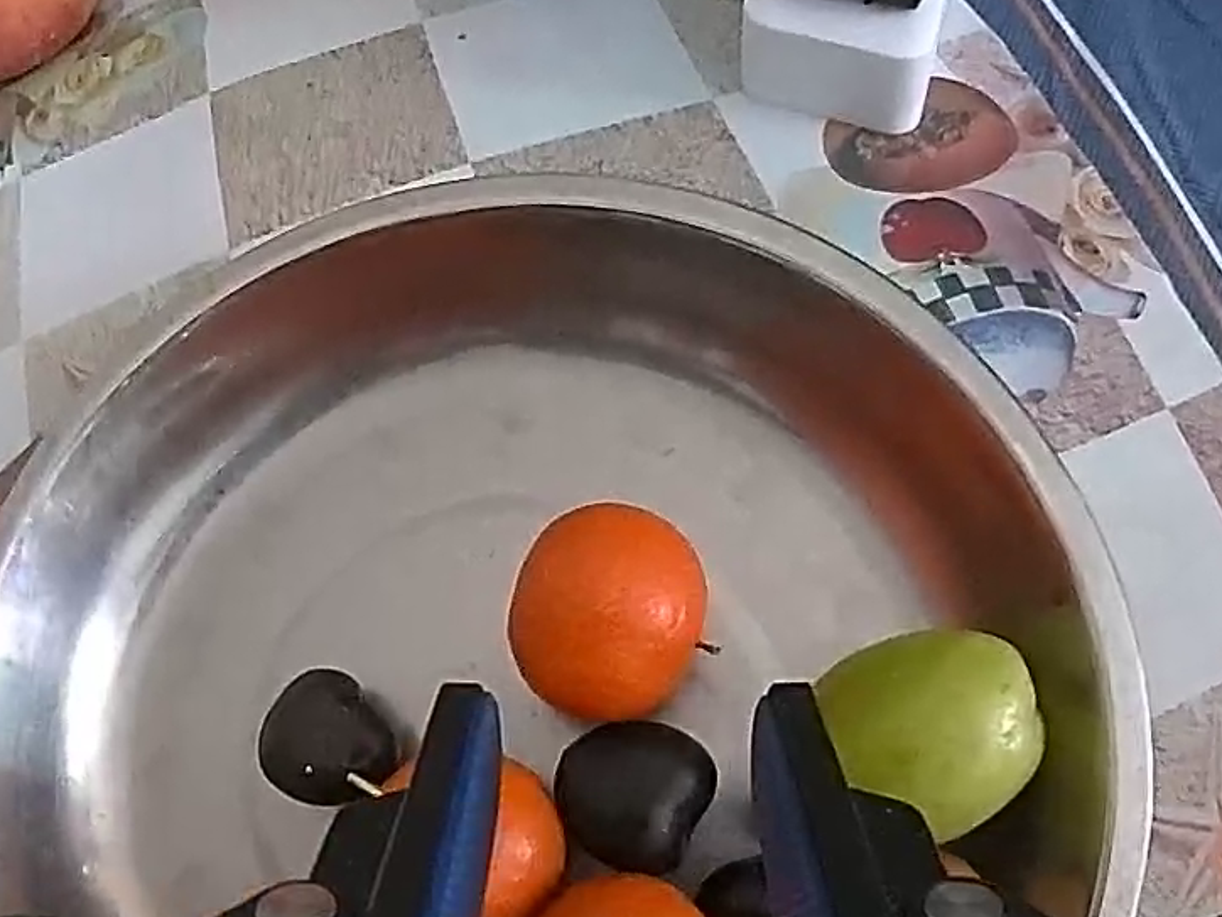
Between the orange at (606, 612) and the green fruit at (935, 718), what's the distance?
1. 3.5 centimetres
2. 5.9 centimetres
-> 2
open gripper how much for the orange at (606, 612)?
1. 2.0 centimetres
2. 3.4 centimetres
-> 2
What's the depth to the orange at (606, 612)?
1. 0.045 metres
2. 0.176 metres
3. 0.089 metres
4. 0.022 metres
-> 2
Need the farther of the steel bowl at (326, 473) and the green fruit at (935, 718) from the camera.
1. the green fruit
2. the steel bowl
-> 2
